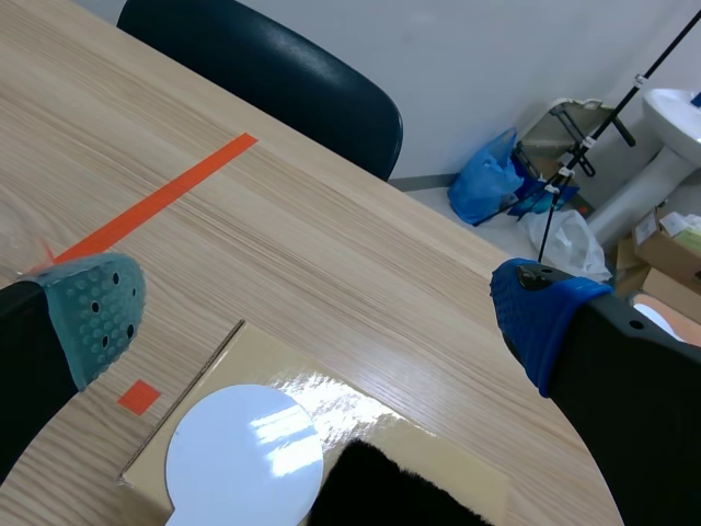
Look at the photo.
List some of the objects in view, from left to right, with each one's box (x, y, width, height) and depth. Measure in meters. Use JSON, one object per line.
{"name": "clear plastic cup", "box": [0, 195, 53, 93], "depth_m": 0.327}
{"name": "black chair", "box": [117, 0, 286, 181], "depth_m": 0.592}
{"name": "cardboard box", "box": [119, 322, 389, 204], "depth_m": 0.224}
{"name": "white round disc", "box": [165, 385, 158, 141], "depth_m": 0.193}
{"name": "black fuzzy object", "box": [308, 441, 182, 85], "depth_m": 0.197}
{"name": "blue plastic bag", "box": [448, 128, 74, 96], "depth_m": 1.831}
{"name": "white plastic bag", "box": [520, 210, 91, 72], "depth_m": 1.825}
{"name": "white sink", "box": [588, 89, 113, 158], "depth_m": 1.732}
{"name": "cardboard box", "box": [607, 235, 44, 63], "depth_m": 1.853}
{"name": "cardboard box", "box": [633, 213, 68, 81], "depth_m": 1.721}
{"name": "cardboard box", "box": [642, 268, 59, 55], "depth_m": 1.738}

